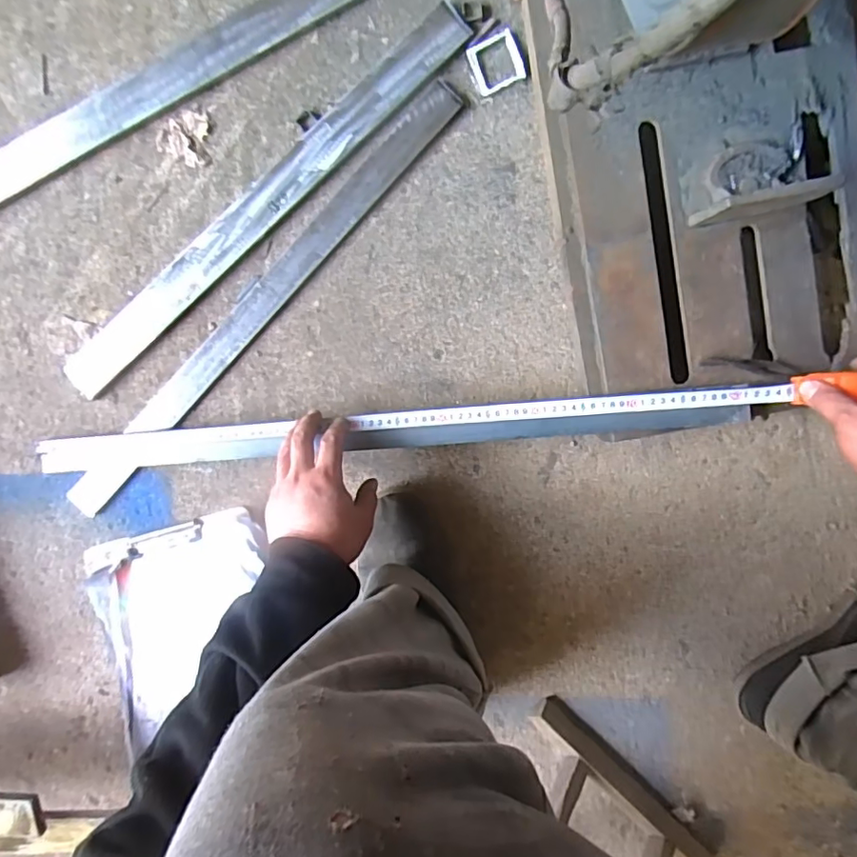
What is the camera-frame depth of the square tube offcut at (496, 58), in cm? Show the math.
Edges: (485, 38), (507, 88)
Physical size across the line of sight ≈ 6.0 cm
Size in the image = sqrt((507 - 485)^2 + (88 - 38)^2) = 55 px
Focal length ≈ 550 px
Distance from the camera = focal length * physical size / size in the image = 550 * 6.0 / 55 = 60.0 cm
